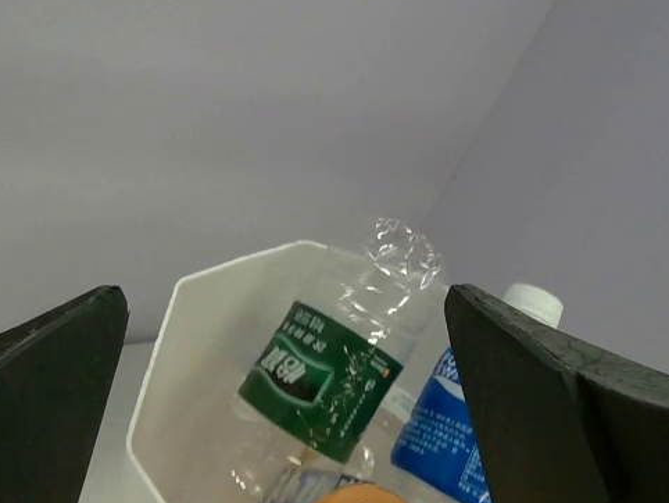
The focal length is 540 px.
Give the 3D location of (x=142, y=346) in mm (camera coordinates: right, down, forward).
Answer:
(-201, 99, 558)

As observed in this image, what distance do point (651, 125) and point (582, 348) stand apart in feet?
1.369

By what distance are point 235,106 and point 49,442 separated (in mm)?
351

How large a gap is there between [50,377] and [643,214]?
1.522 ft

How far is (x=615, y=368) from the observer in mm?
89

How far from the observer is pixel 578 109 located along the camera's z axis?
0.489 meters

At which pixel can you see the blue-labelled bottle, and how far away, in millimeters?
(449,431), 244 millimeters

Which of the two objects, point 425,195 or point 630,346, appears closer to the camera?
point 630,346

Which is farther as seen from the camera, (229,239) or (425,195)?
(425,195)

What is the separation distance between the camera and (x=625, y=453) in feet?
0.235

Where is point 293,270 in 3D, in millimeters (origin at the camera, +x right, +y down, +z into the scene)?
(-23, 10, 296)

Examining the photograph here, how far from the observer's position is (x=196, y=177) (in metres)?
0.450

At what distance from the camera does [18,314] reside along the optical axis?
461 millimetres

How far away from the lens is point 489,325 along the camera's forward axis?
121mm

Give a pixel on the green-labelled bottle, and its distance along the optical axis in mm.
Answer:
(325, 375), 232 mm

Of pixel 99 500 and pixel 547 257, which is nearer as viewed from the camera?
pixel 99 500

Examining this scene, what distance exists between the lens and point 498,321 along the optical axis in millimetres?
115

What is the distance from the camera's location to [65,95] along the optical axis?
0.353 meters

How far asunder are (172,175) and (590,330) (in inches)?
15.10
